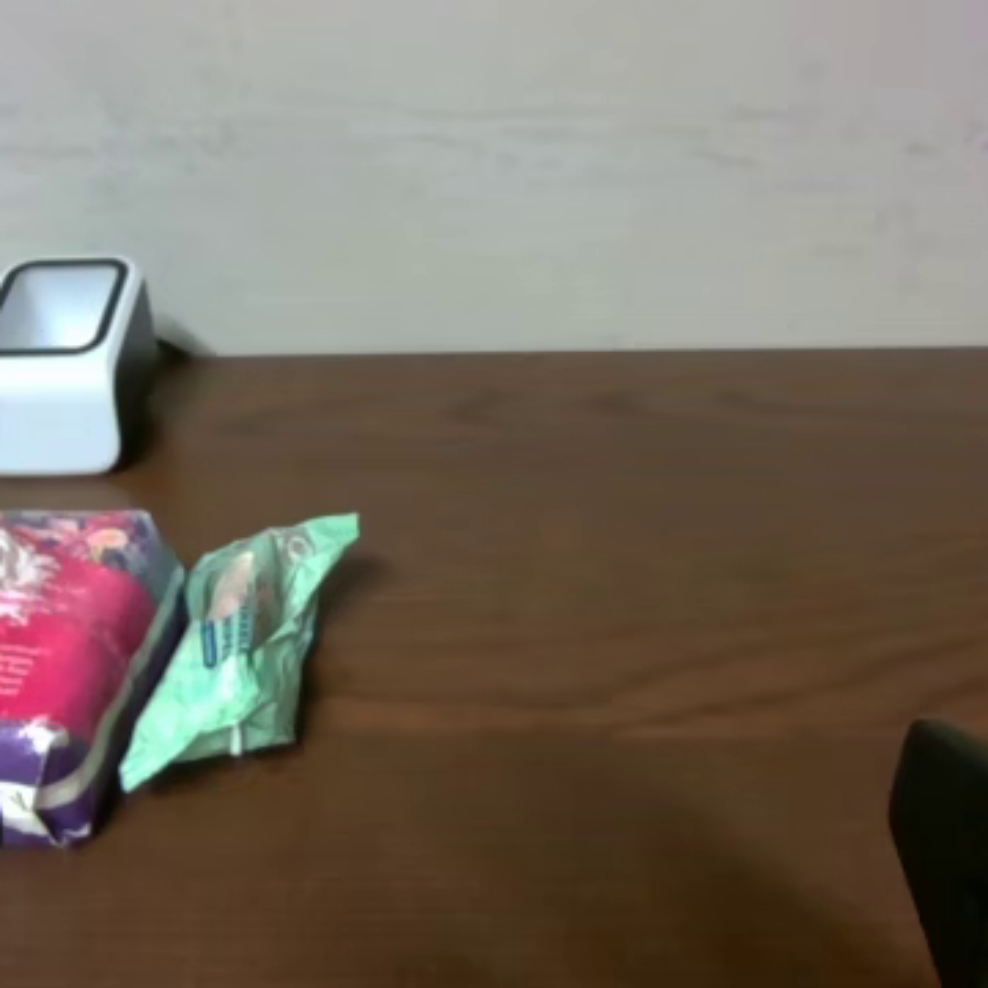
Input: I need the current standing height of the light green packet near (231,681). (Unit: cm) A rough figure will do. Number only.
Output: 5
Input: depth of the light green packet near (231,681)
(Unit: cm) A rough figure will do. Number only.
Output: 28
